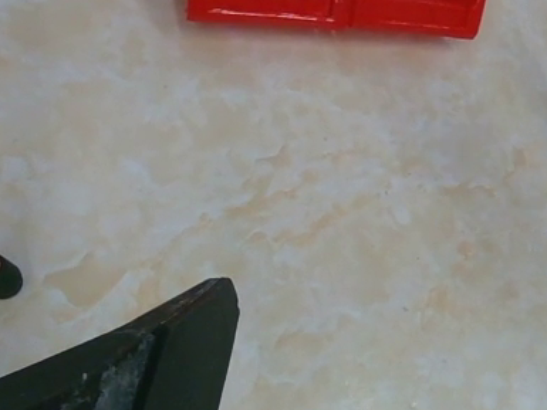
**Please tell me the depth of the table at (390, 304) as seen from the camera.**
roughly 42.2 centimeters

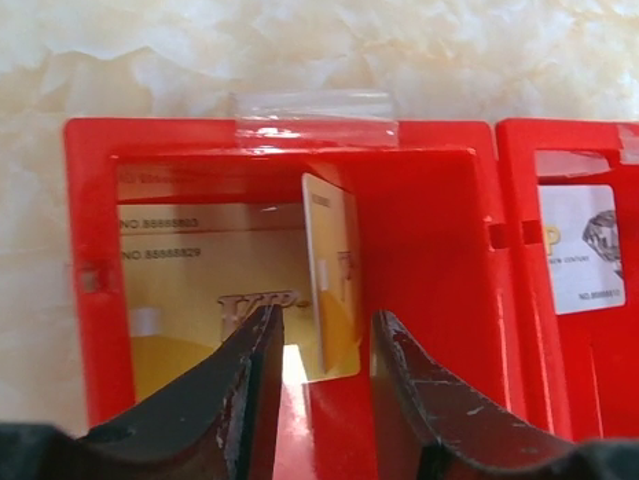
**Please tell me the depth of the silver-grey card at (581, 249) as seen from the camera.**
roughly 25.5 centimeters

